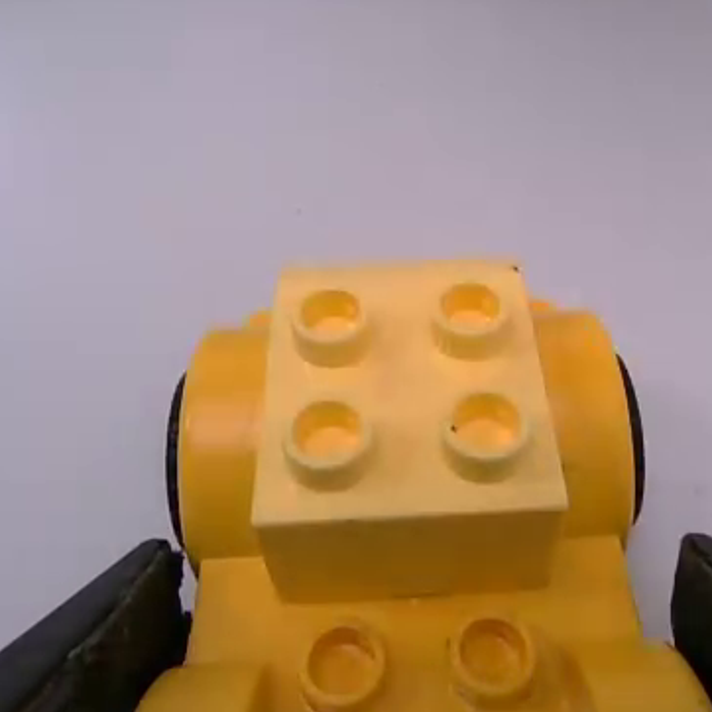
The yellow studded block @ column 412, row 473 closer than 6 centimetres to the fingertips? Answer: yes
